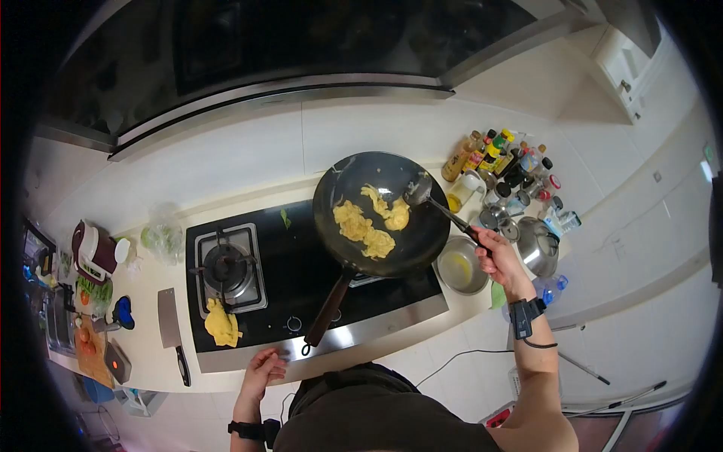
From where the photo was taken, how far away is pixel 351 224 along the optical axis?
0.619 meters

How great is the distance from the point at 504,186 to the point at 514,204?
5.22 inches

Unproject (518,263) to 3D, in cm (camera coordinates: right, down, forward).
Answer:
(27.3, 6.3, 38.0)

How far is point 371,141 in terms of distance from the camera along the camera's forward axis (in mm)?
742

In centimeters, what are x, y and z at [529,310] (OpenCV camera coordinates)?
(27.8, 14.3, 33.2)

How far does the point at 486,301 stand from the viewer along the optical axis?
27.22 inches

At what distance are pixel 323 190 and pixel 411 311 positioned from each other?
0.589m

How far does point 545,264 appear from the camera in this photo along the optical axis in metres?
0.804

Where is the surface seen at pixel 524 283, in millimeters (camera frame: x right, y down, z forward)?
(283, 101, 366)

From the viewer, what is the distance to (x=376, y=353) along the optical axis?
54.6cm

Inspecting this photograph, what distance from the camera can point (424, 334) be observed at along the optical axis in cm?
60.1

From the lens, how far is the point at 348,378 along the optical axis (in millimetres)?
402

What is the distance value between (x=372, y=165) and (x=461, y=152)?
1.170 ft

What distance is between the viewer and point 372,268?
0.600 meters

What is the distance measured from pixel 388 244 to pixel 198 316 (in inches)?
23.05

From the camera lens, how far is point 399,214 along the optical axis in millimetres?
661

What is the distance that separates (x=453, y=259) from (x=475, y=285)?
11.4 centimetres
